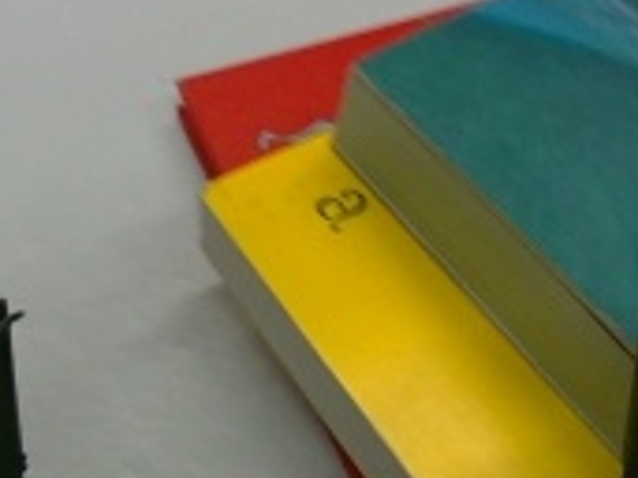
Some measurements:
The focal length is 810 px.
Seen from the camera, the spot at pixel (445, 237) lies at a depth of 13.5 cm.
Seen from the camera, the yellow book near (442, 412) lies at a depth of 12.2 cm.
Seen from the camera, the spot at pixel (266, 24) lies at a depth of 20.7 cm.
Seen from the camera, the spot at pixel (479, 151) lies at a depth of 13.2 cm.
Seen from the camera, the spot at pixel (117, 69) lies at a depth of 19.5 cm.
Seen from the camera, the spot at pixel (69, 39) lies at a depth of 20.0 cm.
